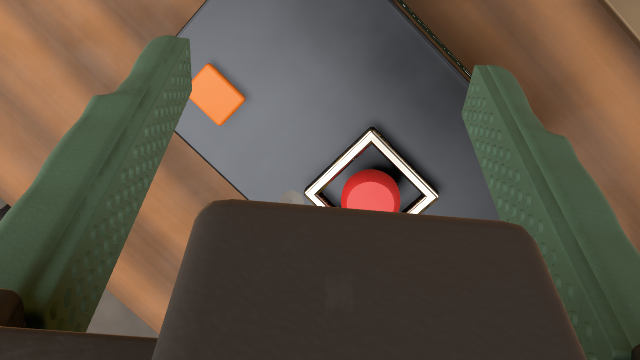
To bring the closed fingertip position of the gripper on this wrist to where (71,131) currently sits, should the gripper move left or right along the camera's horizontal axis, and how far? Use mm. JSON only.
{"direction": "left", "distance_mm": 54}

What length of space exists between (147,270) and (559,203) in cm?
31.1

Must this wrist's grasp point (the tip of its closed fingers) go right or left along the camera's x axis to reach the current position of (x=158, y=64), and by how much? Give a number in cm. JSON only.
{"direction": "left", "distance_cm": 4.4}

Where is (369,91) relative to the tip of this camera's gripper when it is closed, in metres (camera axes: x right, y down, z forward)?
(0.020, -0.012, 0.102)

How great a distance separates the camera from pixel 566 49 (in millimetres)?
305

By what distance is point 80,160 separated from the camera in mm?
106

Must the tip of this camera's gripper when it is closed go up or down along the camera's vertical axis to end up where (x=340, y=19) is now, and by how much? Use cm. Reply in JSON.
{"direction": "up", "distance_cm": 4.3}

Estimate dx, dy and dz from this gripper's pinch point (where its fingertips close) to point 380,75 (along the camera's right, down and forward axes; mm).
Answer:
(25, -19, 99)

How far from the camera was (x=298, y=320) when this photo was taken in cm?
4.0

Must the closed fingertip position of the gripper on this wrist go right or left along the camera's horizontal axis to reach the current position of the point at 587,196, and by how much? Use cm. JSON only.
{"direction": "right", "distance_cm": 5.0}

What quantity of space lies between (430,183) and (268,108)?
3.44 inches

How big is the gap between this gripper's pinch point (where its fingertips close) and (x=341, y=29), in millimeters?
102

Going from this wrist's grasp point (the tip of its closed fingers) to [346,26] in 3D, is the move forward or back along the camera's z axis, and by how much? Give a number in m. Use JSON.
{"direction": "forward", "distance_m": 0.094}

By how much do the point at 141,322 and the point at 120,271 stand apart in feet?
3.32

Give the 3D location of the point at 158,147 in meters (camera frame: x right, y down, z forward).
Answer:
(-0.038, -0.008, 0.134)

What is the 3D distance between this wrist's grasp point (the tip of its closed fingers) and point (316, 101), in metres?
0.11

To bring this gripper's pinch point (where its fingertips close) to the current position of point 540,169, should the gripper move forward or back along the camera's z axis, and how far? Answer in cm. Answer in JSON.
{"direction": "back", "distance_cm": 4.6}

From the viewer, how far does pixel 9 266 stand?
0.275 feet

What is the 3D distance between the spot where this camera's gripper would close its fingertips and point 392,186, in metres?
0.11

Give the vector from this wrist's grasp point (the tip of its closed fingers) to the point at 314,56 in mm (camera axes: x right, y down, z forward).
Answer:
(-6, -28, 99)
